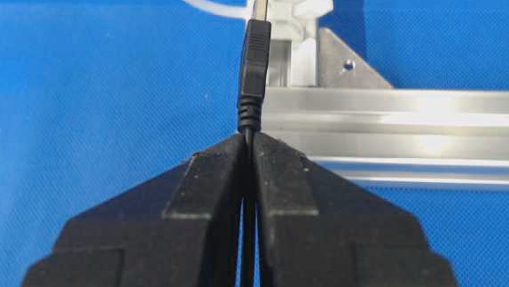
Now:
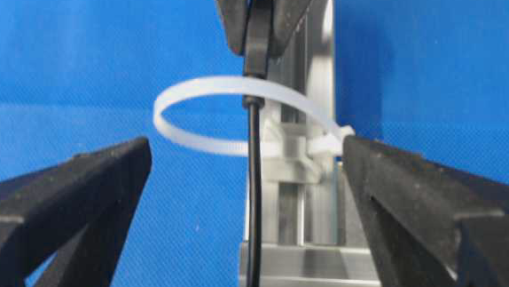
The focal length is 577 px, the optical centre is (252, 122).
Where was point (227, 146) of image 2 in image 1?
[227, 9]
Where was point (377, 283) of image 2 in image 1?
[354, 116]
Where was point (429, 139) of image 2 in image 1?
[404, 21]
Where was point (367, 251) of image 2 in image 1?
[346, 91]
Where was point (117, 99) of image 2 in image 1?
[136, 0]
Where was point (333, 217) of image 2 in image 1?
[317, 66]
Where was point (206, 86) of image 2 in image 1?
out of view
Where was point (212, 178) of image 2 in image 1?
[218, 57]
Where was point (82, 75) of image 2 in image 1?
out of view
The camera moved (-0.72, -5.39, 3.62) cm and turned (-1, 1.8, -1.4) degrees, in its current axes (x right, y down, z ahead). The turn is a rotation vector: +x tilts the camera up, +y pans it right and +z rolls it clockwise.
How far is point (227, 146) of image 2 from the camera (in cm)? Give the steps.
Match in image 1: (227, 9)
Lens distortion: small
Without the rotation = (227, 9) rotated by (1, -1.8, 1.4) degrees = (212, -3)
Disparity in y = -3 - 146 = -149 px
Pixels from centre = -3 - 122 = -125 px
Depth = (focal length * move down - pixels from centre * move ahead) / disparity = (577 * (-5.39) - (-125) * 3.62) / (-149) = (-3110.03 - (-452.5)) / (-149) = -2657.53 / (-149) = 17.8 cm
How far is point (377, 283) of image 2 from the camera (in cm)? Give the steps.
Match in image 1: (354, 116)
Lens distortion: small
Without the rotation = (354, 116) rotated by (1, -1.8, 1.4) degrees = (336, 108)
Disparity in y = 108 - 283 = -175 px
Pixels from centre = 108 - 122 = -14 px
Depth = (focal length * move down - pixels from centre * move ahead) / disparity = (577 * (-5.39) - (-14) * 3.62) / (-175) = (-3110.03 - (-50.68)) / (-175) = -3059.35 / (-175) = 17.5 cm
